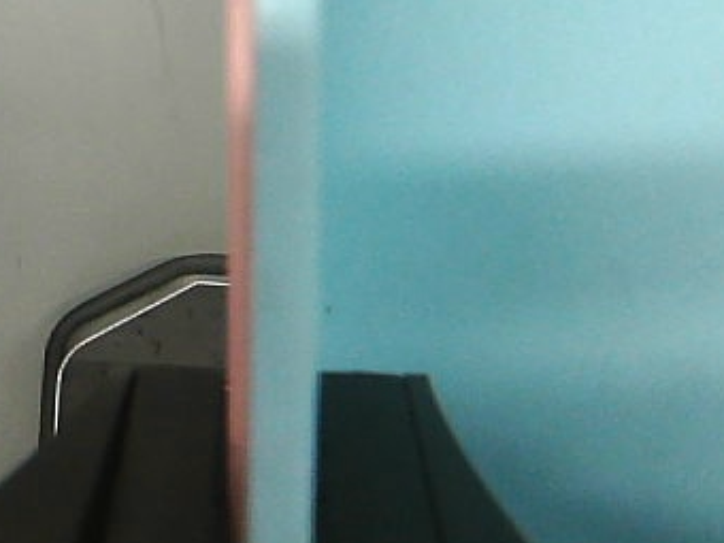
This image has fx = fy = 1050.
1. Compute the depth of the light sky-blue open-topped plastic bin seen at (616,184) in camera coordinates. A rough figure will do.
Approximately 167 mm
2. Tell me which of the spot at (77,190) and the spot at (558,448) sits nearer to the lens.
The spot at (558,448)
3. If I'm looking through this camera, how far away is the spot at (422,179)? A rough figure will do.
Approximately 170 mm
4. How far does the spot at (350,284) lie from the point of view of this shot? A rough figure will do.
Approximately 176 mm
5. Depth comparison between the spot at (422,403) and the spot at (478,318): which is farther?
The spot at (478,318)
